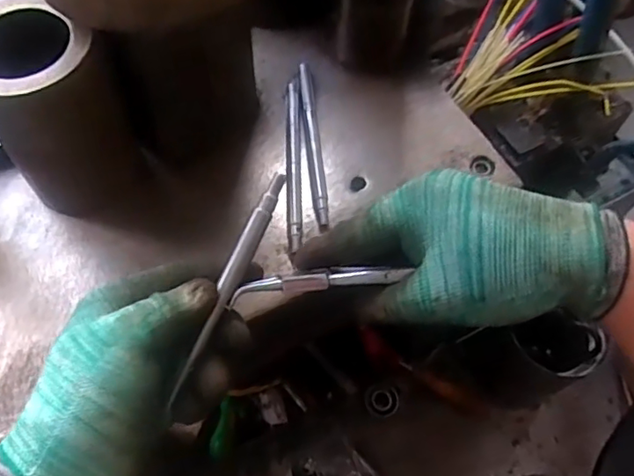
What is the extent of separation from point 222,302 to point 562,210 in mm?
180

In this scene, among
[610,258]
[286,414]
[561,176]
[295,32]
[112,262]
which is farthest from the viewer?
[286,414]

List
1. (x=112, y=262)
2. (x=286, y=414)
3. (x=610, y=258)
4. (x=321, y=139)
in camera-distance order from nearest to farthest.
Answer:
(x=610, y=258)
(x=112, y=262)
(x=321, y=139)
(x=286, y=414)

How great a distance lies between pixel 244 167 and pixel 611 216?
0.899 feet

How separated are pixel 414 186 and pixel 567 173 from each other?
1.250ft

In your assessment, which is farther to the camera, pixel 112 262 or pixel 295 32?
pixel 295 32

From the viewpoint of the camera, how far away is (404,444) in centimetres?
78.6

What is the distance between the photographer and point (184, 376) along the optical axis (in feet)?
1.014

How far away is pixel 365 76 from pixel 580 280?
30.6 cm

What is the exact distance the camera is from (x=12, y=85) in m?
0.330

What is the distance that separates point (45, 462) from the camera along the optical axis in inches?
9.82

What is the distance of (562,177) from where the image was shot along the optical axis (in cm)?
61.8

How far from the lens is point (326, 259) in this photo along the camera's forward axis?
329mm

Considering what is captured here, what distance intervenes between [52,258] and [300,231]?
0.189 metres

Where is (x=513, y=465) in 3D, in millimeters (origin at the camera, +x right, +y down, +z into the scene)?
(267, 310, 795)

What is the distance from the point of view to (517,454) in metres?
0.803

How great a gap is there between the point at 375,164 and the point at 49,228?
26.3 centimetres

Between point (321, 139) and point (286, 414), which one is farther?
point (286, 414)

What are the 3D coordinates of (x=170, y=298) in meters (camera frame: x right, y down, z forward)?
(-0.077, 0.032, 0.294)

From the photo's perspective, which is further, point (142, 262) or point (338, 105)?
point (338, 105)

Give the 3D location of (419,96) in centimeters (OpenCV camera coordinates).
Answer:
(8.8, -12.3, 51.1)

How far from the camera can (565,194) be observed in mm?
623

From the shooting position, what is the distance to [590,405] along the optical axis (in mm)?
823
